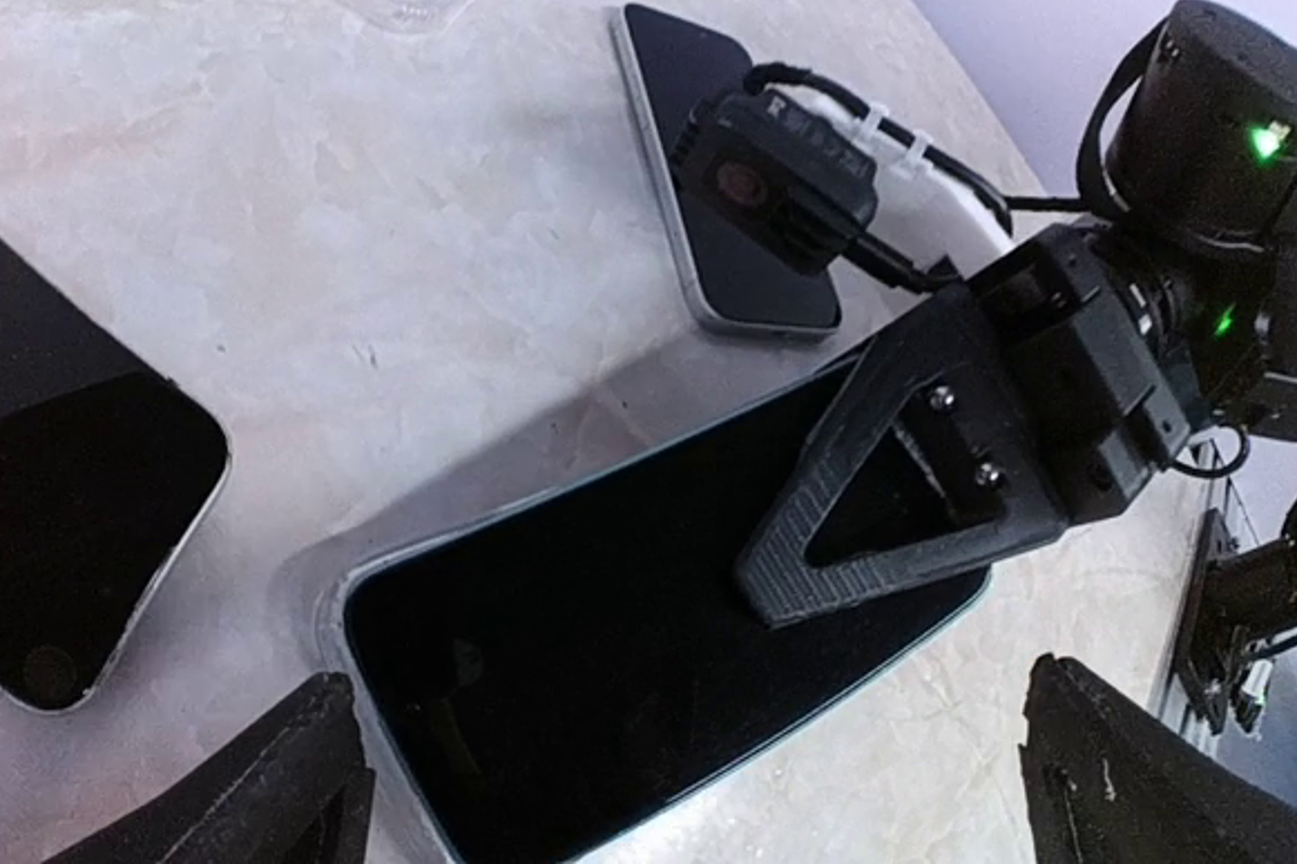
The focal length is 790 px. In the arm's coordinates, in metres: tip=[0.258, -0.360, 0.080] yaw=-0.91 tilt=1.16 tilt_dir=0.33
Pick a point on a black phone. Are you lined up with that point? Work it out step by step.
Black phone: pixel (563, 664)
Where the gripper would land if lowered straight down: (504, 742)
Error right in the image ≈ 0.009 m
Error up in the image ≈ 0.017 m
Image right, in the arm's axes = (cos(yaw), sin(yaw)) = (cos(-0.91), sin(-0.91)) = (0.614, -0.790)
Image up, in the arm's axes = (-sin(yaw), cos(yaw)) = (0.790, 0.614)
Move = error right × image right + error up × image up = 0.009 × (0.614, -0.790) + 0.017 × (0.790, 0.614) = (0.019, 0.003) m
New position = tip + move = (0.258, -0.360) + (0.019, 0.003) = (0.277, -0.357) m
Distance to move = √(0.019² + 0.003²) = 0.019 m
Lined up (within 0.02 m)? 0.019 < 0.02, so yes
